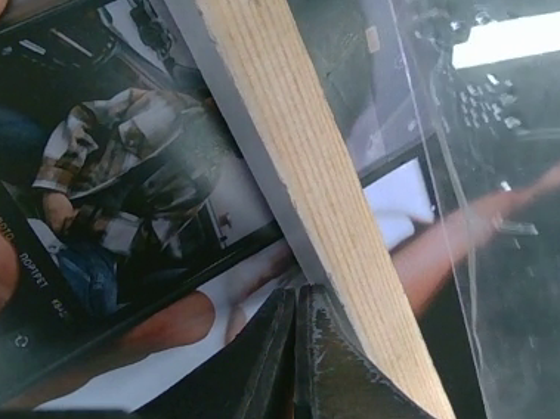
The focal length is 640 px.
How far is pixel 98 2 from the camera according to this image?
4.61 inches

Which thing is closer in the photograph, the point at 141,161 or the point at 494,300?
the point at 141,161

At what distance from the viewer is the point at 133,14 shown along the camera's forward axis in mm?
120

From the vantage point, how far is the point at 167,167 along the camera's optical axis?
13.4 cm

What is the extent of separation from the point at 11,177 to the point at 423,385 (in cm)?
11.5

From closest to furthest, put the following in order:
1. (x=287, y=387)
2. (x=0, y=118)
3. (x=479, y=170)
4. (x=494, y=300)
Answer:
(x=287, y=387)
(x=0, y=118)
(x=479, y=170)
(x=494, y=300)

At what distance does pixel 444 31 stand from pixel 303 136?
48 mm

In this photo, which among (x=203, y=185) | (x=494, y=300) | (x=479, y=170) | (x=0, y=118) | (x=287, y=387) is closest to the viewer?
(x=287, y=387)

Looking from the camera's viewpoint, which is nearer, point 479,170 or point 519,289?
point 479,170

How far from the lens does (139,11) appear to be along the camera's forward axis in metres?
0.120

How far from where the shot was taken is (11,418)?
0.035 meters

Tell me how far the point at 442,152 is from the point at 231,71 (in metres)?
0.068

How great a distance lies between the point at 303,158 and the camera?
133mm

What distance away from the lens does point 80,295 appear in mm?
138

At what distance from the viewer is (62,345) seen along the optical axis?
0.141m

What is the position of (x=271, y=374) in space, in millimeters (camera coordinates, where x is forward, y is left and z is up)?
(94, 1, -24)

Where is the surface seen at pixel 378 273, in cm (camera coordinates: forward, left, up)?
(15.3, -2.4, -1.5)

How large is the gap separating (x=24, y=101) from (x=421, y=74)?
0.088 metres

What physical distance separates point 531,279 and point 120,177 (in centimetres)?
13.4

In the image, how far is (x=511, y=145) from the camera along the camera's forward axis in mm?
174

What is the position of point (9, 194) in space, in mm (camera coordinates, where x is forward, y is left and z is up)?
(125, 51, 3)

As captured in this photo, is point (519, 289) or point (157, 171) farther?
point (519, 289)

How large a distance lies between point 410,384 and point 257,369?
8.6cm
